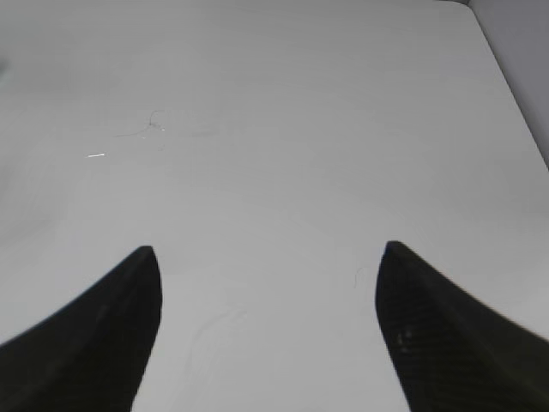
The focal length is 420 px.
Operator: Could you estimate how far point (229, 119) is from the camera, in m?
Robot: around 0.456m
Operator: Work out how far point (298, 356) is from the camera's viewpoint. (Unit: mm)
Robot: around 308mm
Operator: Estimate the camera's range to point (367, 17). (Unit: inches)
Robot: around 23.1in
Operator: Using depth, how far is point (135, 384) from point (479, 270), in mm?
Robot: around 325mm
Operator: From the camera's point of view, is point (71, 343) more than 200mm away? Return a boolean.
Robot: false
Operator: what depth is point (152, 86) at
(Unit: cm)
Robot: around 48.5cm
